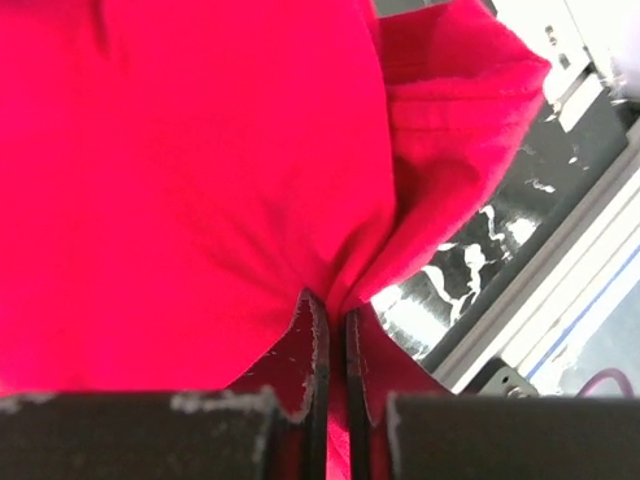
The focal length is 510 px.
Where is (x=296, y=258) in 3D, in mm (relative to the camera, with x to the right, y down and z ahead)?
(-7, 5, 147)

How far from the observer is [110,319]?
17.4cm

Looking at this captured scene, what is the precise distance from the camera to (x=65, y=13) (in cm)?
15.0

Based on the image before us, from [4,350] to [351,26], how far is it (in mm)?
153

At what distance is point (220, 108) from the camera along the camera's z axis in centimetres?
15.3

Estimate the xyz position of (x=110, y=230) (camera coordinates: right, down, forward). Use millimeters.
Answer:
(-68, -3, 169)

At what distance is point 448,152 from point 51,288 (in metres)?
0.135

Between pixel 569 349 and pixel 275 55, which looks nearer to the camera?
pixel 275 55

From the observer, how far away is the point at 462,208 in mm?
134

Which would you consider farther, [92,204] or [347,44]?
[92,204]

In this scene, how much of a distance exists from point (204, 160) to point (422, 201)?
0.225 feet

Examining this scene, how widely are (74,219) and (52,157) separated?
2.1 cm

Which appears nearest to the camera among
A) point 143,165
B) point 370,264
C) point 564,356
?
point 370,264

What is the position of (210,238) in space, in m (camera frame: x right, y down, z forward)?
(-0.035, -0.001, 0.165)

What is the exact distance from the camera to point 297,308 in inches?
5.17

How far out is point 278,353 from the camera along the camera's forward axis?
98 mm

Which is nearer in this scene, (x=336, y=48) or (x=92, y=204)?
(x=336, y=48)

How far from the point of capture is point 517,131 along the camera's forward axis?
0.136 metres

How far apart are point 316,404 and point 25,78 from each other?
137 mm

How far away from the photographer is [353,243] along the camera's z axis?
0.442 ft

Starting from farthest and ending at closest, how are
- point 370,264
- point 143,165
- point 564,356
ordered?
point 564,356
point 143,165
point 370,264

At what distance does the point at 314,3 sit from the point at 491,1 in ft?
0.471

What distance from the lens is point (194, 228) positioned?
0.544ft
